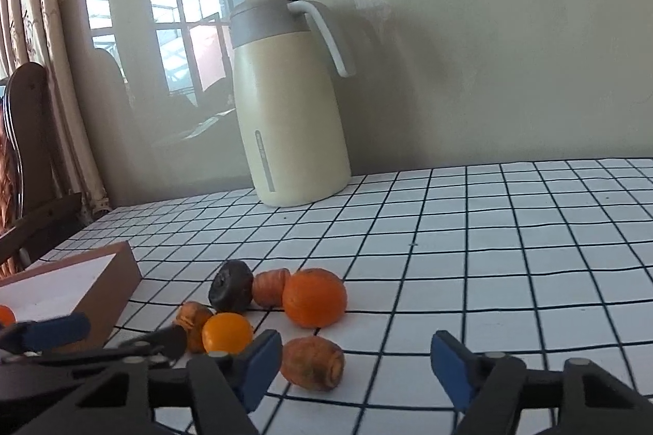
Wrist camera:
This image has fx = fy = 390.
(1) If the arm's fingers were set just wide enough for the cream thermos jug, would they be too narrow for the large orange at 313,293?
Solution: no
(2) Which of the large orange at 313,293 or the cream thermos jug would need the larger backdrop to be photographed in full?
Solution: the cream thermos jug
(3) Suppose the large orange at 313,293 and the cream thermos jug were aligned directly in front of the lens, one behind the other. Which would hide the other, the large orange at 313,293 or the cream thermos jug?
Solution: the large orange
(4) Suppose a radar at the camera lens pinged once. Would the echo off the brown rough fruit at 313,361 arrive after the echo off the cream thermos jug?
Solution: no
